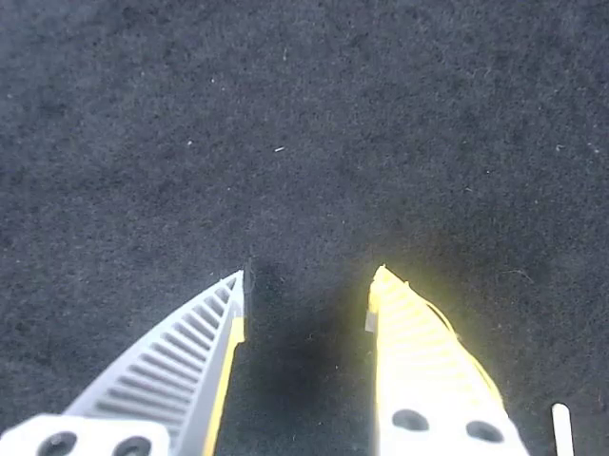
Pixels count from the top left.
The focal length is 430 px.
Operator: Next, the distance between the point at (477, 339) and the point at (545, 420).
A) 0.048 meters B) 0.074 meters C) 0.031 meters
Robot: A) 0.048 meters
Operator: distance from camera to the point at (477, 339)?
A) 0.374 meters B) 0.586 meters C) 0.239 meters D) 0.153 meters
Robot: D) 0.153 meters
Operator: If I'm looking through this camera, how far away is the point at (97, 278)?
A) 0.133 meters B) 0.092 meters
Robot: A) 0.133 meters
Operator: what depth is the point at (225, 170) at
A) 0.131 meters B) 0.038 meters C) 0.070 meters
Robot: A) 0.131 meters
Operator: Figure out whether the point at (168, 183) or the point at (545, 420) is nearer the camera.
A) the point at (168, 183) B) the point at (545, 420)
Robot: A) the point at (168, 183)
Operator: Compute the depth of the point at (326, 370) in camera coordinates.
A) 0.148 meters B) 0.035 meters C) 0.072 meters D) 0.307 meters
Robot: A) 0.148 meters
